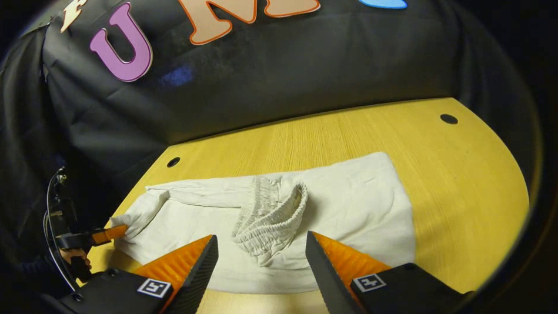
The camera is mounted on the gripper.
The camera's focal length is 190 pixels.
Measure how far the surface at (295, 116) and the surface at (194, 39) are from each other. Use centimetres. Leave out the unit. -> 41.0
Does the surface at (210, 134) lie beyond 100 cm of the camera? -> no
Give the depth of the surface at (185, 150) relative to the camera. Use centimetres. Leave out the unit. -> 65.8
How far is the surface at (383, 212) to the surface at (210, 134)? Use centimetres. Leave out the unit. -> 61.9
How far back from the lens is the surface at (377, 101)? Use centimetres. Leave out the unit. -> 51.1
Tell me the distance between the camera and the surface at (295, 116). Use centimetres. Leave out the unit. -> 58.6
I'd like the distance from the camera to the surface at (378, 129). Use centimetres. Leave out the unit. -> 42.3
